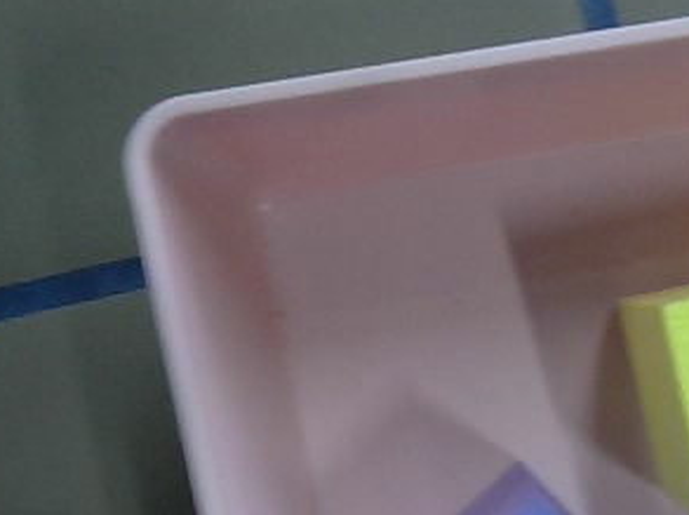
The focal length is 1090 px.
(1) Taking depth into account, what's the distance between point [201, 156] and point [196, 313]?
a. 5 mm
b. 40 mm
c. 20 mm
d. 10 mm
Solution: b.
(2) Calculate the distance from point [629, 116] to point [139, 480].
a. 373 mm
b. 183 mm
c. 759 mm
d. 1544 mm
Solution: b.
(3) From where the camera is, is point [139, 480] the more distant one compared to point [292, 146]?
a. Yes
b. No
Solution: a.
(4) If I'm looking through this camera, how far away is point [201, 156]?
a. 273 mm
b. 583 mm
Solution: a.
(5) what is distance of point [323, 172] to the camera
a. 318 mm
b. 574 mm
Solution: a.
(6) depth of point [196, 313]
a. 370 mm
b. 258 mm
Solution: b.
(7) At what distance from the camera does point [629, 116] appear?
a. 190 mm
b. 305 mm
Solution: b.
